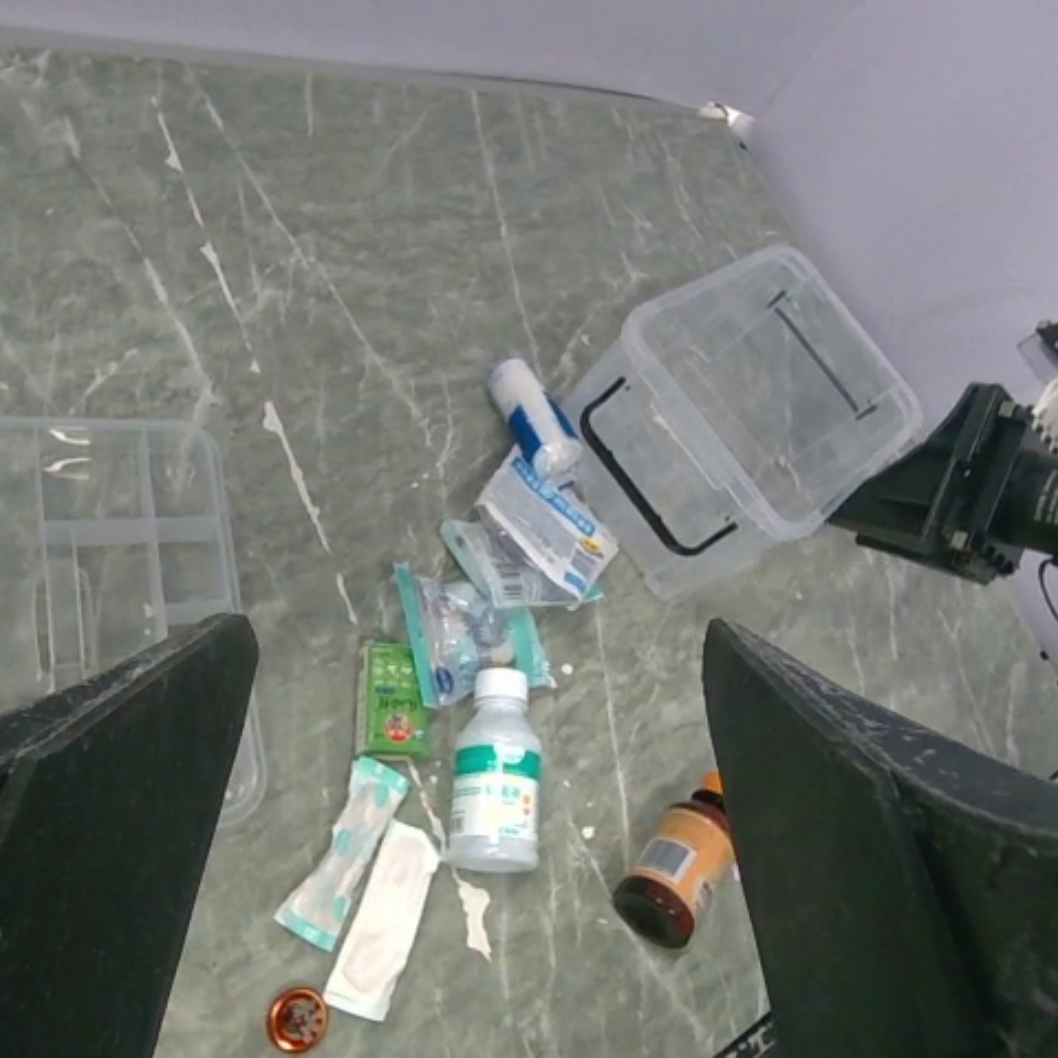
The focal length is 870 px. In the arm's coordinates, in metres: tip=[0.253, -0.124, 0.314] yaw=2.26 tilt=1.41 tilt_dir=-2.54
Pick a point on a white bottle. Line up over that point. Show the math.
White bottle: pixel (494, 832)
Going straight down, the gripper lands at: (207, 875)
Gap right in the image: about 0.123 m
Gap up in the image: about 0.024 m
Image right, in the arm's axes = (cos(yaw), sin(yaw)) = (cos(2.26), sin(2.26)) = (-0.636, 0.772)
Image up, in the arm's axes = (-sin(yaw), cos(yaw)) = (-0.772, -0.636)
Move = gap right * image right + gap up * image up = 0.123 * (-0.636, 0.772) + 0.024 * (-0.772, -0.636) = (-0.097, 0.080) m
Target = tip + move = (0.253, -0.124) + (-0.097, 0.080) = (0.156, -0.044) m
Length of the move = sqrt((-0.097)^2 + 0.080^2) = 0.126 m
Lined up to begin with (within 0.02 m)? 0.126 >= 0.02, so no
